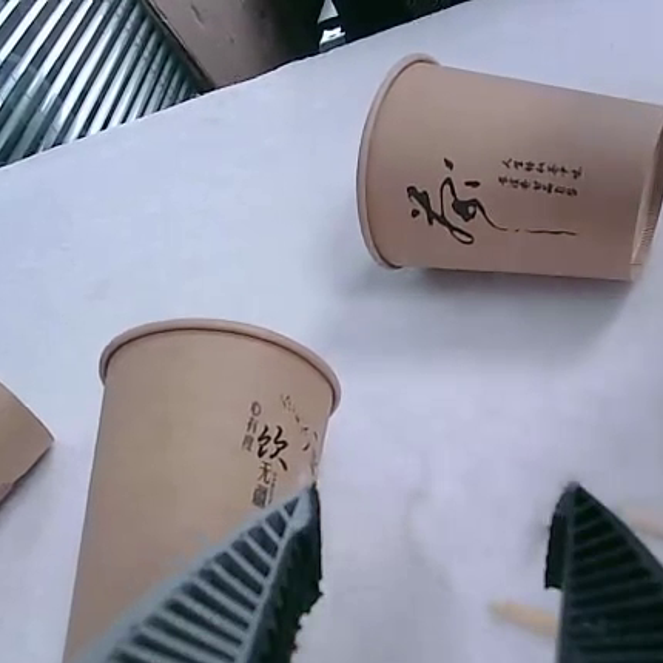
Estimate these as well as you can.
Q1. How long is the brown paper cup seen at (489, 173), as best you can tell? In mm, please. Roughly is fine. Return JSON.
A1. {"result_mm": 101}

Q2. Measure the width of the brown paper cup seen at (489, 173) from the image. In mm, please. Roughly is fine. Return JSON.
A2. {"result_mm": 60}

